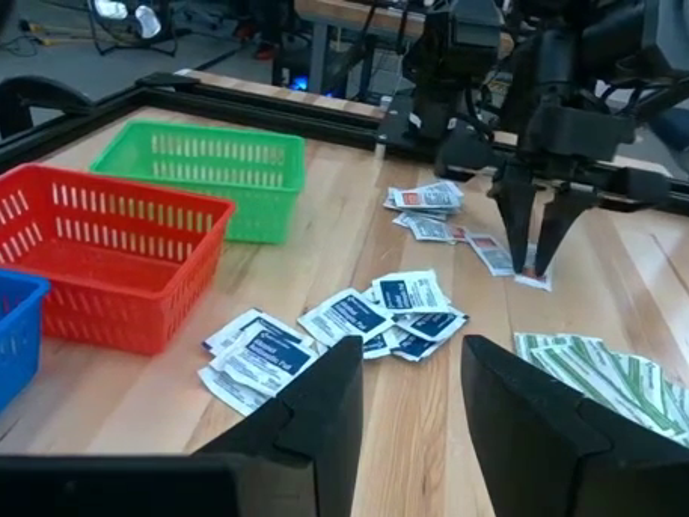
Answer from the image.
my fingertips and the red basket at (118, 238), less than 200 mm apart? no
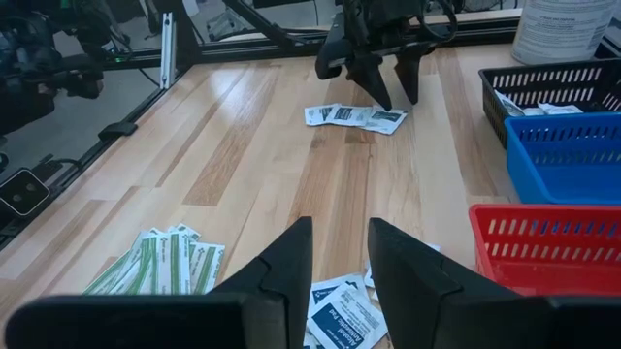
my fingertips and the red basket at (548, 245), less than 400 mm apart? yes
